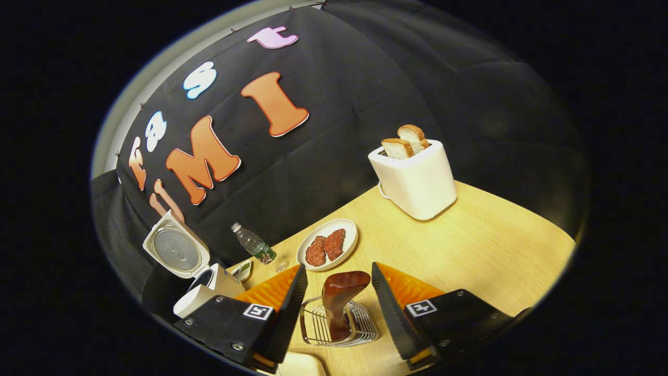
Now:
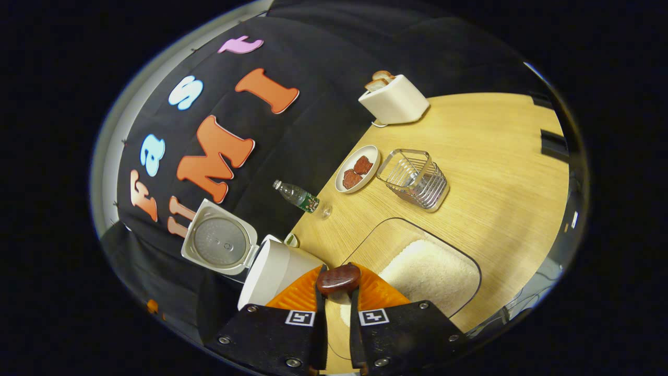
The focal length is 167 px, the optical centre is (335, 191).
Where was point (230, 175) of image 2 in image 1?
[210, 185]
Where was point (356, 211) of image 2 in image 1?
hidden
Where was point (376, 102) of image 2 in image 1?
[385, 173]
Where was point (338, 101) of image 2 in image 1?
[352, 138]
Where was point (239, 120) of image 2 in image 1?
[234, 130]
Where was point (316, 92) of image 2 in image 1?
[330, 121]
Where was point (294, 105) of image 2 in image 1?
[297, 131]
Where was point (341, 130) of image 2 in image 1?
[340, 177]
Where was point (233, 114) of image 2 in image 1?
[230, 121]
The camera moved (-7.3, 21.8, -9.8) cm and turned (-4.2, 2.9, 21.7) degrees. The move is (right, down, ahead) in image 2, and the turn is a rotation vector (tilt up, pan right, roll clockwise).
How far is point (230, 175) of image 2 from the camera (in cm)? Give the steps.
Match in image 1: (210, 185)
Lens distortion: too large to triangulate
Estimated depth ≈ 64.0 cm
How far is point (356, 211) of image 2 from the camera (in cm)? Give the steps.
Match in image 1: hidden, so can't triangulate
Estimated depth ≈ 46.4 cm
